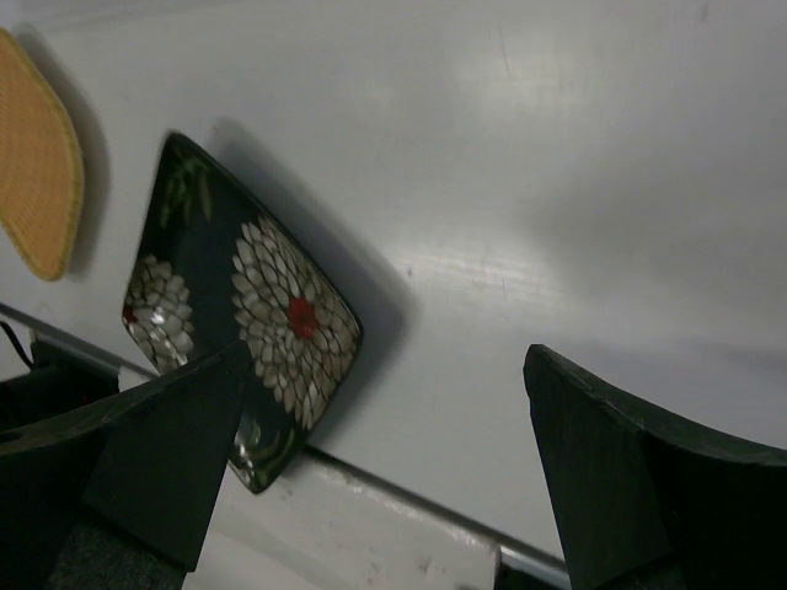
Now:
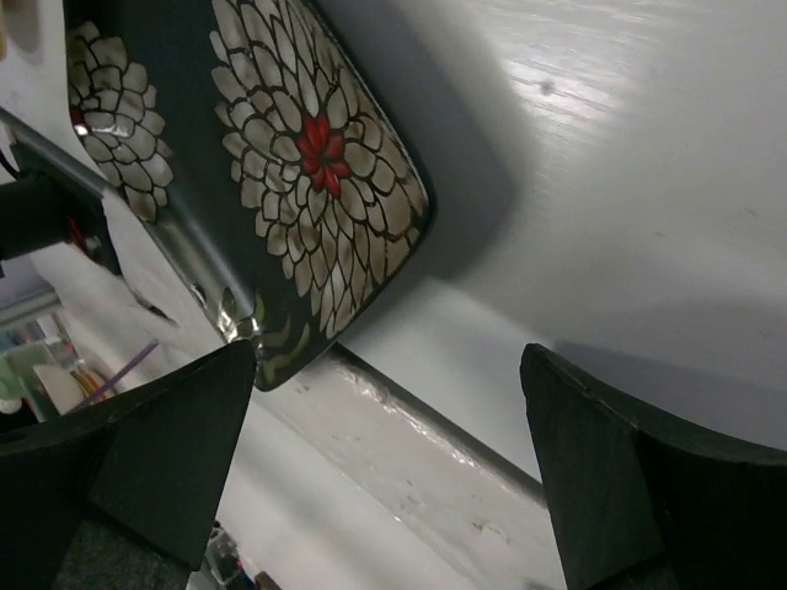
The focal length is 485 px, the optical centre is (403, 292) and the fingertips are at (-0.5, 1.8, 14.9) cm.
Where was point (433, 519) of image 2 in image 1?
[392, 576]
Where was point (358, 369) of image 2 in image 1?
[328, 463]
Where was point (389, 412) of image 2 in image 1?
[353, 490]
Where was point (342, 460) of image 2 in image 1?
[317, 555]
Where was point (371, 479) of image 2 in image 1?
[343, 561]
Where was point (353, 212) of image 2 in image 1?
[321, 346]
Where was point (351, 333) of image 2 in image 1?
[323, 432]
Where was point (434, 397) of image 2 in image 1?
[383, 468]
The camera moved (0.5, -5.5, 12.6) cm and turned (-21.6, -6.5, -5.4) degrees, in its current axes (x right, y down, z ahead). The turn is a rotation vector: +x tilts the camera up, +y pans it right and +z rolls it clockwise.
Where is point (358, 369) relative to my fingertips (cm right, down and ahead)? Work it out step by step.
Match in image 1: (328, 463)
Lens distortion: small
Without the rotation = (328, 463) rotated by (21.6, 6.5, 5.4) degrees = (380, 268)
Disparity in y = 268 - 369 = -101 px
Pixels from centre = 268 - 292 = -24 px
Depth = (focal length * move down - pixels from centre * move ahead) / disparity = (485 * (-5.5) - (-24) * 12.6) / (-101) = (-2667.5 - (-302.4)) / (-101) = -2365.1 / (-101) = 23.4 cm
Right of the camera = (x - centre x) * depth / focal length = (358 - 403) * 23.4 / 485 = -2.2 cm
Down from the camera = (y - centre y) * depth / focal length = (369 - 292) * 23.4 / 485 = 3.7 cm
From the fingertips = (right, down, depth) - fingertips = (-2.2, 3.7, 23.4) - (-0.5, 1.8, 14.9) = (-1.7, 1.9, 8.5) cm
Between the fingers? no
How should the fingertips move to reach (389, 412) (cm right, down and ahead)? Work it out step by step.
Match in image 1: (353, 490)
Lens distortion: small
Without the rotation = (353, 490) rotated by (21.6, 6.5, 5.4) degrees = (402, 294)
Disparity in y = 294 - 412 = -118 px
Pixels from centre = 294 - 292 = 2 px
Depth = (focal length * move down - pixels from centre * move ahead) / disparity = (485 * (-5.5) - 2 * 12.6) / (-118) = (-2667.5 - 25.2) / (-118) = -2692.7 / (-118) = 22.8 cm
Right of the camera = (x - centre x) * depth / focal length = (389 - 403) * 22.8 / 485 = -0.7 cm
Down from the camera = (y - centre y) * depth / focal length = (412 - 292) * 22.8 / 485 = 5.6 cm
From the fingertips = (right, down, depth) - fingertips = (-0.7, 5.6, 22.8) - (-0.5, 1.8, 14.9) = (-0.2, 3.8, 7.9) cm
Between the fingers? no
